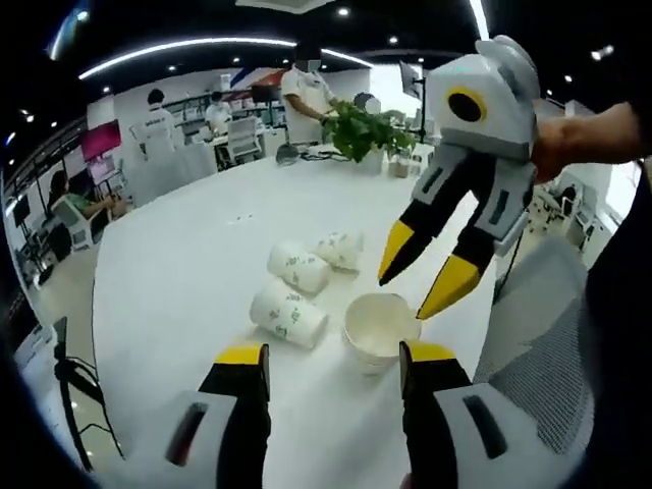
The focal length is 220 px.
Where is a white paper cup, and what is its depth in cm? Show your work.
Pixel: (340, 250)
Opposite edges: (315, 251), (362, 251)
Apparent size = 362 - 315 = 47 px
Real size ≈ 7.9 cm
Depth = focal length · real size / apparent size = 220 · 7.9 / 47 = 37.0 cm
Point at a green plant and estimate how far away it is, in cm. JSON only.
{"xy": [359, 131], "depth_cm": 70.1}
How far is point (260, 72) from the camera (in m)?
4.301
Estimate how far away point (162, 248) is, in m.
0.432
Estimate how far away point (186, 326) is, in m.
0.267
